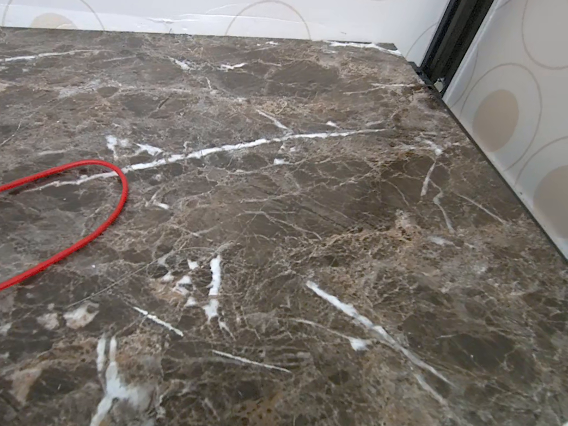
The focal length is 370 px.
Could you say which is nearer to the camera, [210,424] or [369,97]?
[210,424]

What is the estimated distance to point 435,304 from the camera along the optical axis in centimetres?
22.1

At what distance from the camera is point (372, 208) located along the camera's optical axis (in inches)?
10.46

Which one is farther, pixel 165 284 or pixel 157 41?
pixel 157 41

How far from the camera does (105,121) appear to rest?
277mm

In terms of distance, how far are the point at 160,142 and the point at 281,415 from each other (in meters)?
0.197

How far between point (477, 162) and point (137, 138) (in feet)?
0.897

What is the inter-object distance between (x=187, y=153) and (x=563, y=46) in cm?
33.3

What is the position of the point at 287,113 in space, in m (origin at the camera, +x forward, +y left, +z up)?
(0.326, -0.001, 0.079)

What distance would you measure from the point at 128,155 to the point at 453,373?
239 mm

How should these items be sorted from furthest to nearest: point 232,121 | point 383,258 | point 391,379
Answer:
1. point 232,121
2. point 383,258
3. point 391,379

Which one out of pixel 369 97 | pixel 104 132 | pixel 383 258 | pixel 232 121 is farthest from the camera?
pixel 369 97

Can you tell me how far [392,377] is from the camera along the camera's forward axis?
18.6 centimetres

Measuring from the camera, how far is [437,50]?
46.1 cm

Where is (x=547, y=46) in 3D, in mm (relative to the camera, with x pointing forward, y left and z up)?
(369, -231, 137)

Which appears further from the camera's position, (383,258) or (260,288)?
(383,258)

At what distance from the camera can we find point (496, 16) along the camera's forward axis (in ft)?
1.385

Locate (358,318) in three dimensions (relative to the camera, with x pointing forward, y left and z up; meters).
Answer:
(0.205, -0.040, -0.055)

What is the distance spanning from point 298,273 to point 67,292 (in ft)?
0.419

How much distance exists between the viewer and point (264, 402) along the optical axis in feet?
0.541

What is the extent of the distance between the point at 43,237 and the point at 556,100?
0.421 m

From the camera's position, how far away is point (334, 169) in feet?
0.939

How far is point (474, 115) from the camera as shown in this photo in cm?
44.8
